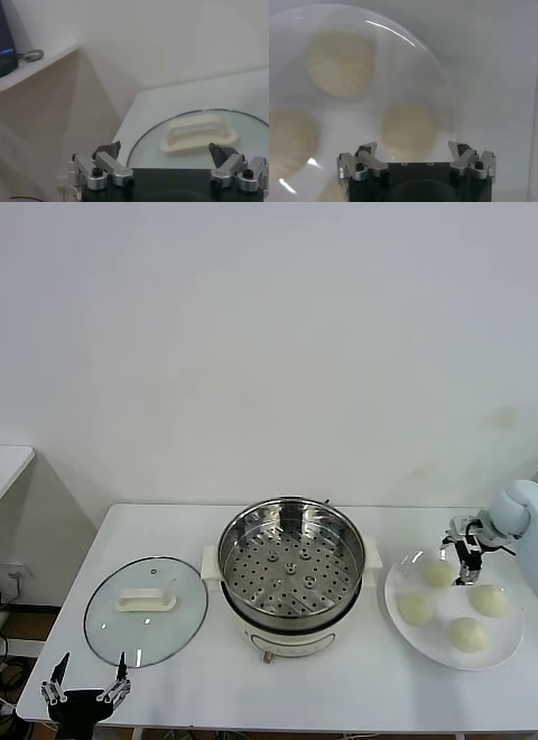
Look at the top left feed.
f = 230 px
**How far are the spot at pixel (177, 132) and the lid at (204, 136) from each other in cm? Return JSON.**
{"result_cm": 5.0}

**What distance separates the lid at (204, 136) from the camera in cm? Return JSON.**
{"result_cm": 39.8}

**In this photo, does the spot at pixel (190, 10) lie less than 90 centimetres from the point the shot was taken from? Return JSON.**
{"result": true}

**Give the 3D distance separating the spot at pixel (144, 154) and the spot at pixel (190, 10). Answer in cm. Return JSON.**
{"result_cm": 43.2}

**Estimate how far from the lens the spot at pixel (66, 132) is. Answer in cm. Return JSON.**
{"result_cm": 96.5}

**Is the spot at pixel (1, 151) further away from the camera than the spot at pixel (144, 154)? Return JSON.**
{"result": true}

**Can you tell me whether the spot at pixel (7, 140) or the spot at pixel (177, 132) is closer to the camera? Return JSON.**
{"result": "spot at pixel (177, 132)"}

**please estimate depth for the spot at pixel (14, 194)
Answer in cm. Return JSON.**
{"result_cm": 123.9}

